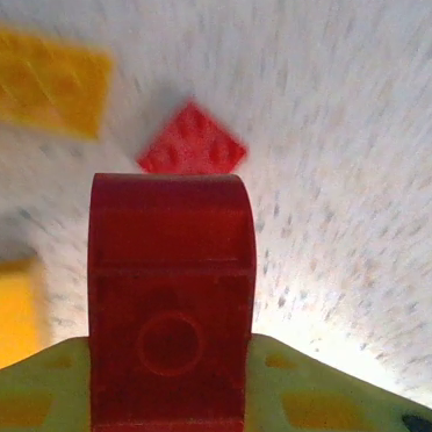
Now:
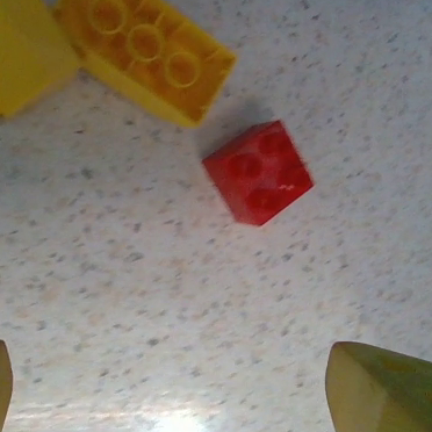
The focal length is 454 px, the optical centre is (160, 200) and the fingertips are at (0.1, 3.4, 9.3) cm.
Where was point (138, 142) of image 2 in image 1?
[63, 166]
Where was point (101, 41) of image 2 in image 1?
out of view
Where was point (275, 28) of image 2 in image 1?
[169, 0]
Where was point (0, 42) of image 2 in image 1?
out of view
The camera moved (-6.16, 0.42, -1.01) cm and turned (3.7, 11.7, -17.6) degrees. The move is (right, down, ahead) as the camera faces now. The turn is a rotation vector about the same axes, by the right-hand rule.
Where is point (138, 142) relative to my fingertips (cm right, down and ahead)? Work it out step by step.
In image 1: (63, 166)
Lens distortion: small
Without the rotation = (63, 166) rotated by (-3.7, -11.7, 17.6) degrees = (-26, 150)
Parallax in x = -26 - 138 = -164 px
Pixels from centre = -26 - 160 = -186 px
Depth = (focal length * move right - pixels from centre * move ahead) / parallax = (454 * (-6.16) - (-186) * (-1.01)) / (-164) = (-2796.64 - 187.86) / (-164) = -2984.5 / (-164) = 18.2 cm
Right of the camera = (x - centre x) * depth / focal length = (138 - 160) * 18.2 / 454 = -0.9 cm
Down from the camera = (y - centre y) * depth / focal length = (142 - 200) * 18.2 / 454 = -2.3 cm
From the fingertips = (right, down, depth) - fingertips = (-0.9, -2.3, 18.2) - (0.1, 3.4, 9.3) = (-1.0, -5.7, 8.9) cm
Would closing now pinch that exact spot? no
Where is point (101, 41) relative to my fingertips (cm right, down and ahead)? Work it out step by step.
In image 1: out of view, so can't triangulate
Estimated depth ≈ 15.8 cm
Right of the camera = (x - centre x) * depth / focal length = (101 - 160) * 15.8 / 454 = -2.1 cm
Down from the camera = (y - centre y) * depth / focal length = (41 - 200) * 15.8 / 454 = -5.5 cm
From the fingertips = (right, down, depth) - fingertips = (-2.1, -5.5, 15.8) - (0.1, 3.4, 9.3) = (-2.2, -8.9, 6.5) cm
Would closing now pinch that exact spot? no
